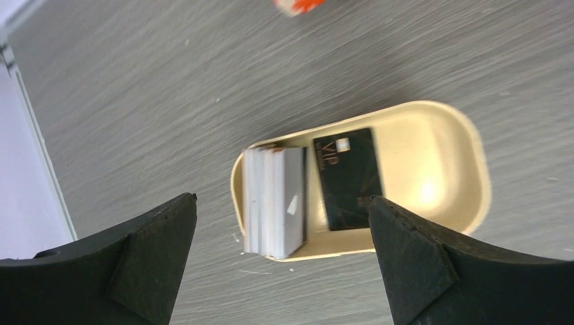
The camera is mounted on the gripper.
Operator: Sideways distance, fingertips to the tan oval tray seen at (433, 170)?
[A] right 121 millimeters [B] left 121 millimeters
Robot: [A] right 121 millimeters
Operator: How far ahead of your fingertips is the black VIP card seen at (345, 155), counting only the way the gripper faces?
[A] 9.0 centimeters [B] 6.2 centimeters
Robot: [A] 9.0 centimeters
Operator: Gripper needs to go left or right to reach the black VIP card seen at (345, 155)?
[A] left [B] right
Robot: [B] right
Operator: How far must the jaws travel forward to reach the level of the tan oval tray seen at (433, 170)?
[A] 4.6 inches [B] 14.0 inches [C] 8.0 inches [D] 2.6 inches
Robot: [D] 2.6 inches
